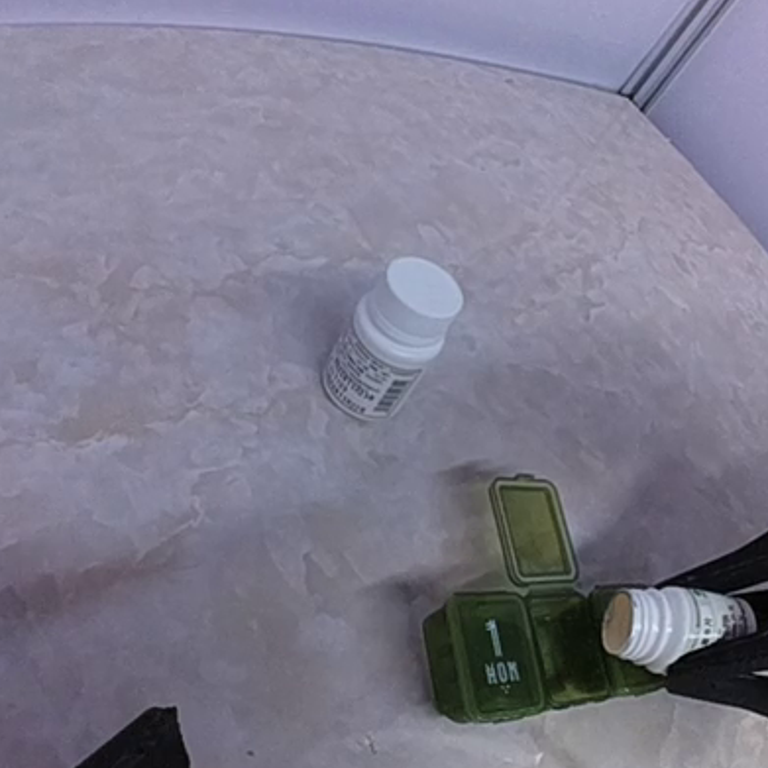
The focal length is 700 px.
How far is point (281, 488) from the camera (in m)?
0.228
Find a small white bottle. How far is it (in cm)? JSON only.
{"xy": [395, 334], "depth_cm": 22.9}
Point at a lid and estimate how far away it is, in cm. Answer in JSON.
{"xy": [535, 537], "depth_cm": 24.1}
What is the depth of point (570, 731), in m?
0.224
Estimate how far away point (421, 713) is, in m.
0.204
